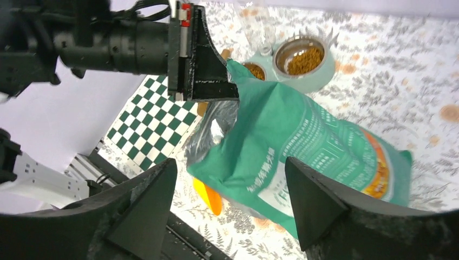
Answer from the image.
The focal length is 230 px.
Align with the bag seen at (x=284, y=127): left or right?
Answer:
right
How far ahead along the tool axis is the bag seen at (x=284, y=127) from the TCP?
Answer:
9.1 centimeters
